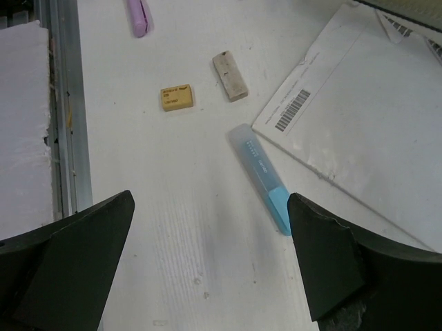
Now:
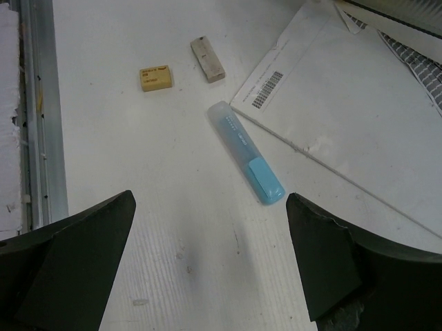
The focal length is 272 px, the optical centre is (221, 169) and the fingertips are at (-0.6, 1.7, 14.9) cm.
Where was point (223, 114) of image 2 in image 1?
[244, 137]
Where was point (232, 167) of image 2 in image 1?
[252, 194]
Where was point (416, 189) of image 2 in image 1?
out of view
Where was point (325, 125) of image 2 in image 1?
[354, 151]
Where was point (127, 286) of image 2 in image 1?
[148, 307]
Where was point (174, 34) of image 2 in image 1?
[196, 48]
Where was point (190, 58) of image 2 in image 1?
[213, 75]
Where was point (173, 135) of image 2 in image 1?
[193, 158]
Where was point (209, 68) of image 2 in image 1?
[231, 87]
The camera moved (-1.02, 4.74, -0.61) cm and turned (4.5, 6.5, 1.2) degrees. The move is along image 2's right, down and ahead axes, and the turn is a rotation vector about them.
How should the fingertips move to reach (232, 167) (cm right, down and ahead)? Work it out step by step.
Same point in image 1: (252, 194)
Lens distortion: small
With the camera's turn undone = (252, 194) rotated by (-4.5, -6.5, -1.2) degrees = (222, 215)
Shift in y = 215 − 167 = 48 px
Pixels from centre = 215 − 169 = 46 px
Depth = (focal length × move down − pixels from centre × move ahead) / shift = (272 × 4.74 − 46 × (-0.61)) / 48 = (1289.28 − (-28.06)) / 48 = 1317.34 / 48 = 27.4 cm
Right of the camera = (x − centre x) × depth / focal length = (232 − 221) × 27.4 / 272 = 1.1 cm
Down from the camera = (y − centre y) × depth / focal length = (167 − 169) × 27.4 / 272 = -0.2 cm
Offset = (right, down, depth) − fingertips = (1.1, -0.2, 27.4) − (-0.6, 1.7, 14.9) = (1.7, -1.9, 12.5) cm
Would the fingertips close on that exact spot? no
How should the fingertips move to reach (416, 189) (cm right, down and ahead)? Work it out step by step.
Same point in image 1: out of view, so can't triangulate
Depth by eye ≈ 26.7 cm
Right of the camera ≈ 19.5 cm
Down from the camera ≈ 2.0 cm
Offset = (right, down, depth) − fingertips = (19.5, 2.0, 26.7) − (-0.6, 1.7, 14.9) = (20.1, 0.3, 11.8) cm
Would the fingertips close on that exact spot? no
